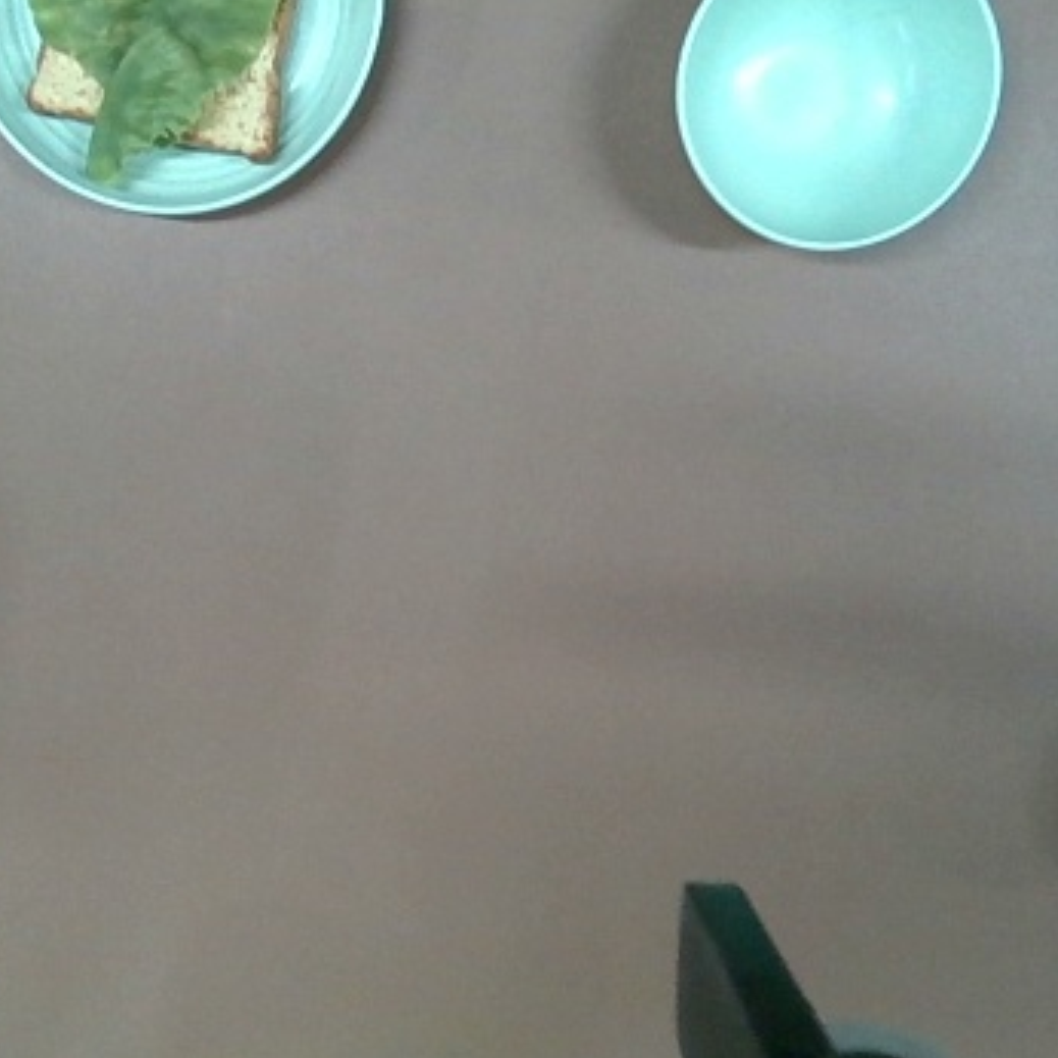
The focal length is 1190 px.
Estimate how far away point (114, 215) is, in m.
0.575
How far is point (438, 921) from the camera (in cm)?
64.4
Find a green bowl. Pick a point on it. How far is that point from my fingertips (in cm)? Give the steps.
Where the fingertips would meet: pixel (332, 947), depth ≈ 16.4 cm
Green bowl: pixel (842, 50), depth ≈ 52.9 cm
Ahead = object depth - fingertip depth = 52.9 - 16.4 = 36.5 cm
Right of the fingertips ≈ 20.5 cm
Down from the fingertips ≈ -26.4 cm
Total distance = √(ahead² + right² + down²) = √(36.5² + 20.5² + (-26.4)²) = 49.5 cm
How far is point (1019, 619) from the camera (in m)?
0.593
